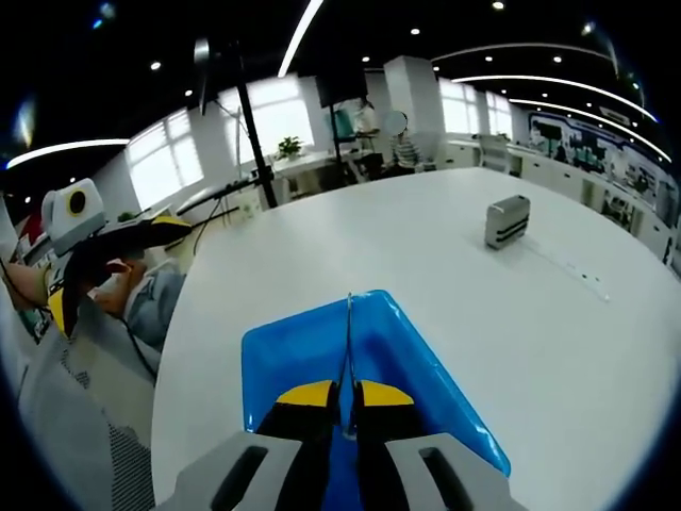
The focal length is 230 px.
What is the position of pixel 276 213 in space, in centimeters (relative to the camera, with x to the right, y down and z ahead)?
(-18.9, -16.5, 59.5)

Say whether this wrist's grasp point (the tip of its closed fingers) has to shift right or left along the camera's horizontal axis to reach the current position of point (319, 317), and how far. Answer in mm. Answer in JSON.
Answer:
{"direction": "left", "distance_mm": 23}

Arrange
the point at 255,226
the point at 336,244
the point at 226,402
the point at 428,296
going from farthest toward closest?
the point at 255,226 → the point at 336,244 → the point at 428,296 → the point at 226,402

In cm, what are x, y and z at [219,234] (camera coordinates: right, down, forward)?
(-34.4, -10.5, 55.1)

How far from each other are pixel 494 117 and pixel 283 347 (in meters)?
7.099

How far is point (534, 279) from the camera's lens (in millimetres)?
218

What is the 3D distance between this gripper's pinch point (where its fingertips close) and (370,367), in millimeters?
56

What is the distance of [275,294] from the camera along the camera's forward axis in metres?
0.286

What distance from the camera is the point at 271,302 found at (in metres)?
0.271

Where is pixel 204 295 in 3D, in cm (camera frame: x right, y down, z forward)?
(-22.4, 3.7, 31.3)

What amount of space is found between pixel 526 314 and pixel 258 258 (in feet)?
1.347

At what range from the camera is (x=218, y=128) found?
288.7 cm

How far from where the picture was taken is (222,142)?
3047 millimetres

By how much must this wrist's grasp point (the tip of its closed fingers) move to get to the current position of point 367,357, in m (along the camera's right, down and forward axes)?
(0.017, 0.011, 0.058)

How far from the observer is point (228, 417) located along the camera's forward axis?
5.77 inches

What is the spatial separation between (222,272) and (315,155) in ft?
7.868

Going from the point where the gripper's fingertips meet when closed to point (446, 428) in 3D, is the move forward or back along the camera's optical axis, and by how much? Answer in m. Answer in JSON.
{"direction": "back", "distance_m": 0.023}

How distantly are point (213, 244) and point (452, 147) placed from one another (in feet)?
10.980

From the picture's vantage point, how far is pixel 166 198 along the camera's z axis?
3036 millimetres

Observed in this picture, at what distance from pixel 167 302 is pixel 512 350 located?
89.2 centimetres

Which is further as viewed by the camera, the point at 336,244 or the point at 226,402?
the point at 336,244

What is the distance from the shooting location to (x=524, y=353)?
14.7cm

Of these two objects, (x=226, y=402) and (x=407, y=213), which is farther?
(x=407, y=213)

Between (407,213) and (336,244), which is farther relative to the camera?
(407,213)

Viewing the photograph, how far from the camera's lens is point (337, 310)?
17.4 cm

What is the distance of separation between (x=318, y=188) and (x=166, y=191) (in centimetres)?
297.2

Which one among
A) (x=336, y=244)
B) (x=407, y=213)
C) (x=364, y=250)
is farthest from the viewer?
(x=407, y=213)
